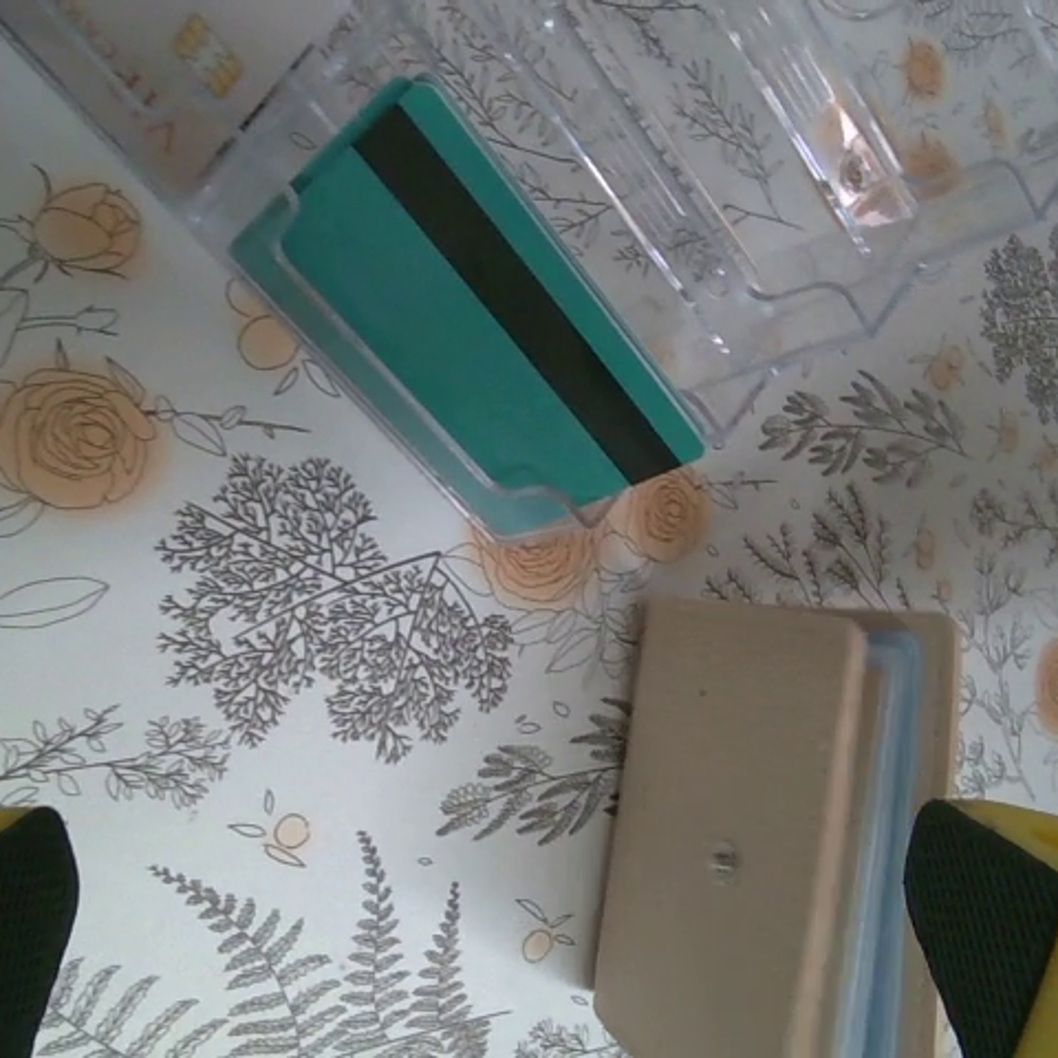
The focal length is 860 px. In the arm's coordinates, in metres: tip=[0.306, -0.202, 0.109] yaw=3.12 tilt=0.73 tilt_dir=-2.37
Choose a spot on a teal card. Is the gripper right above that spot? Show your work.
Teal card: pixel (466, 309)
Where the gripper would land: (239, 721)
Offset right in the image: about 0.034 m
Offset up in the image: about 0.080 m
Image right, in the arm's axes = (cos(yaw), sin(yaw)) = (cos(3.12), sin(3.12)) = (-1.000, 0.022)
Image up, in the arm's axes = (-sin(yaw), cos(yaw)) = (-0.022, -1.000)
Move = offset right * image right + offset up * image up = 0.034 * (-1.000, 0.022) + 0.080 * (-0.022, -1.000) = (-0.036, -0.079) m
New position = tip + move = (0.306, -0.202) + (-0.036, -0.079) = (0.270, -0.281) m
Distance to move = sqrt((-0.036)^2 + (-0.079)^2) = 0.087 m
Lined up (within 0.02 m)? 0.087 >= 0.02, so no
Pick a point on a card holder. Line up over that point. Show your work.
Card holder: pixel (752, 838)
Where the gripper would land: (239, 721)
Offset right in the image: about 0.094 m
Offset up in the image: about -0.027 m
Image right, in the arm's axes = (cos(yaw), sin(yaw)) = (cos(3.12), sin(3.12)) = (-1.000, 0.022)
Image up, in the arm's axes = (-sin(yaw), cos(yaw)) = (-0.022, -1.000)
Move = offset right * image right + offset up * image up = 0.094 * (-1.000, 0.022) + (-0.027) * (-0.022, -1.000) = (-0.093, 0.029) m
New position = tip + move = (0.306, -0.202) + (-0.093, 0.029) = (0.213, -0.173) m
Distance to move = sqrt((-0.093)^2 + 0.029^2) = 0.097 m
Already lined up (within 0.02 m)? 0.097 >= 0.02, so no
